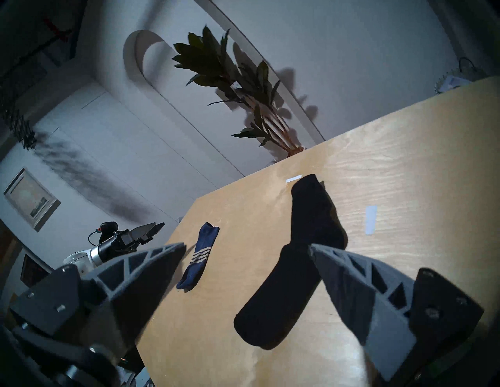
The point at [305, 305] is 0.0cm above the table.
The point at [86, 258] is 23.1cm above the table.
